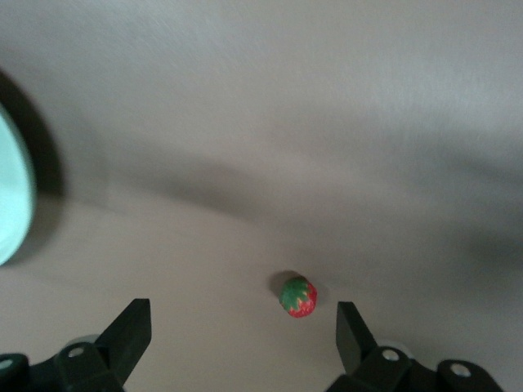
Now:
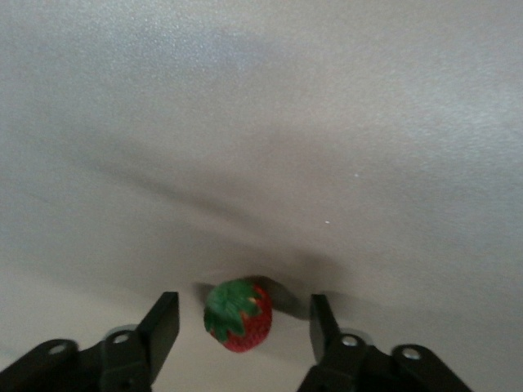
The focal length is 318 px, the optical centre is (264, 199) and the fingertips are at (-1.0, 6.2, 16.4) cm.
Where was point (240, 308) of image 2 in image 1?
[297, 297]
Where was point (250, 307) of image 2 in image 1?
[303, 297]
